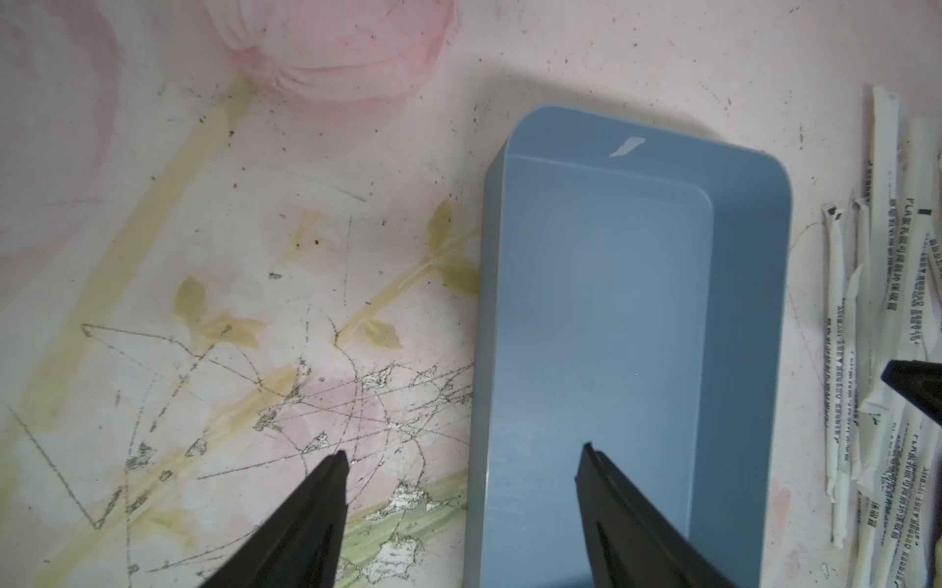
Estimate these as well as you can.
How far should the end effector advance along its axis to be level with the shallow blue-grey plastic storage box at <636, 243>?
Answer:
about 5.2 inches
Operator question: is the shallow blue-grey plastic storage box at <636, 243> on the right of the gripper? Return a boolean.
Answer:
true
